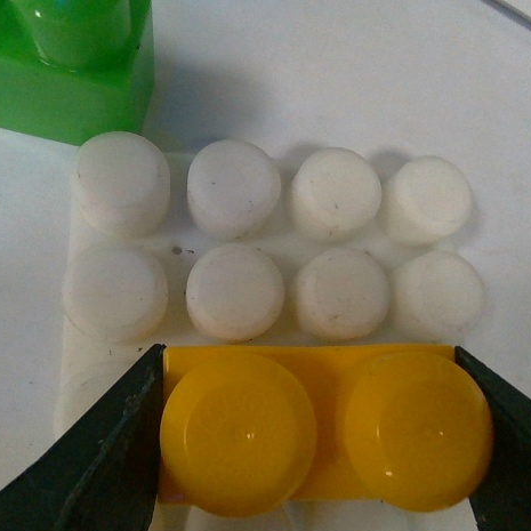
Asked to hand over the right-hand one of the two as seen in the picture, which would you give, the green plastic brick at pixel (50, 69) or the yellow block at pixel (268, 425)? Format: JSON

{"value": "the yellow block"}

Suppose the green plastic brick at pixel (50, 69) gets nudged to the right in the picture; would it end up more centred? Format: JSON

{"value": "yes"}

